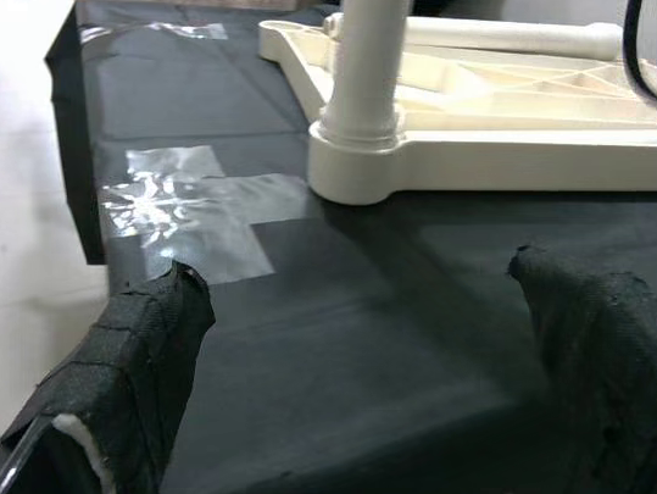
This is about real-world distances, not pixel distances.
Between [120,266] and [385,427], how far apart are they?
0.131 meters

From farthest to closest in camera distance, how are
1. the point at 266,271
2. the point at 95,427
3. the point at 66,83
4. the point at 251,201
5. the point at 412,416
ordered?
the point at 66,83 > the point at 251,201 > the point at 266,271 > the point at 412,416 > the point at 95,427

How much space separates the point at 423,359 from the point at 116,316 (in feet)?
0.421

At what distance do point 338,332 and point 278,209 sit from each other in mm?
91

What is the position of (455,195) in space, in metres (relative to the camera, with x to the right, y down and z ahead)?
(0.076, -0.031, 0.294)

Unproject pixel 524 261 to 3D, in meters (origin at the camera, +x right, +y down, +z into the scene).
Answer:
(0.040, 0.003, 0.101)

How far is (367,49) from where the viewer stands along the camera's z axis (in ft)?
0.777

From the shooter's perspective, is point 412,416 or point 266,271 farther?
point 266,271

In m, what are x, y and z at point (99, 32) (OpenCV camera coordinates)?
(-0.254, -0.238, 0.534)

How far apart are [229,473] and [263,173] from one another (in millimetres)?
183

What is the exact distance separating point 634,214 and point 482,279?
0.478ft

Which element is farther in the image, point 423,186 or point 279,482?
point 423,186

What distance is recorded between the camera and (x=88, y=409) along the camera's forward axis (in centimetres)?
6.1

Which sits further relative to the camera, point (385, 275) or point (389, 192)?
point (389, 192)

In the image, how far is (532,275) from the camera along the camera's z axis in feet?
0.319

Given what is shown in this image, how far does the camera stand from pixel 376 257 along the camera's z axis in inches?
9.09

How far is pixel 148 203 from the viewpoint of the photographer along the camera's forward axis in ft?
0.828

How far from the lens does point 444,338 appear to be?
0.629ft

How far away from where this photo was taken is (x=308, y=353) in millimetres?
178

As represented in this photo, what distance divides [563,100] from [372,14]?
0.264 metres

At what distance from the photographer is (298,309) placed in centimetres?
19.7

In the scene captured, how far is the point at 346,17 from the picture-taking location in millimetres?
236

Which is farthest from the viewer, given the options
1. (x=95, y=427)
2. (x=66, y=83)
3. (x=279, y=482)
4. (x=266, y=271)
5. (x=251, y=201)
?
(x=66, y=83)
